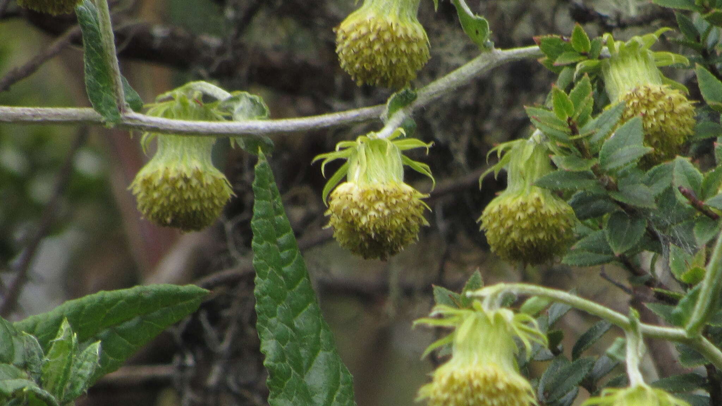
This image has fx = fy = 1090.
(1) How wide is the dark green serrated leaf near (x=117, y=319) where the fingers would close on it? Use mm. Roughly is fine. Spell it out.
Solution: twelve millimetres
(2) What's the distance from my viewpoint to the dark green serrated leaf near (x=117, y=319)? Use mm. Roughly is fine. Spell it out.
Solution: one hundred eighty-two millimetres
